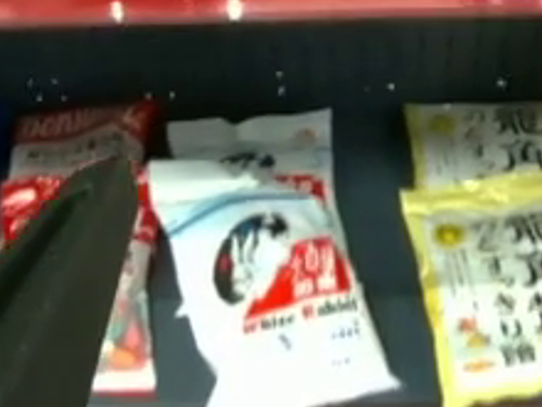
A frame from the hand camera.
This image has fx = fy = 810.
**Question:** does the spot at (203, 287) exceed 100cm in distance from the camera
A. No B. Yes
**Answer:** A.

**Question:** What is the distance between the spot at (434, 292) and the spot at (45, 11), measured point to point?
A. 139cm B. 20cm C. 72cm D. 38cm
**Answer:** D.

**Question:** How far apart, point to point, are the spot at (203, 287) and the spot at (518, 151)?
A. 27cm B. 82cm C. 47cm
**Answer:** A.

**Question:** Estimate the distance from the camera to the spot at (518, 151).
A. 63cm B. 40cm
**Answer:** A.

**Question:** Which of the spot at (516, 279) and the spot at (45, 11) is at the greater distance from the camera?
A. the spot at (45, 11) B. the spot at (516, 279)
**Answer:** B.

